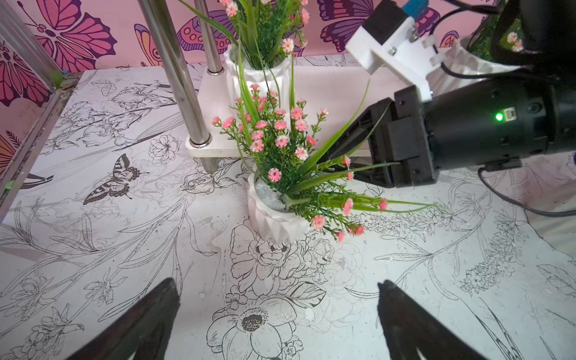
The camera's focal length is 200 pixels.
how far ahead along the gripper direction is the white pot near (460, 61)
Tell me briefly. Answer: I'd say 259 millimetres.
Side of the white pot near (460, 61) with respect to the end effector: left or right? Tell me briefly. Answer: That's right.
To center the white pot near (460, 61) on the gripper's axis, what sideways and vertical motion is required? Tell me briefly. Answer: It's 257 millimetres right and 94 millimetres up.
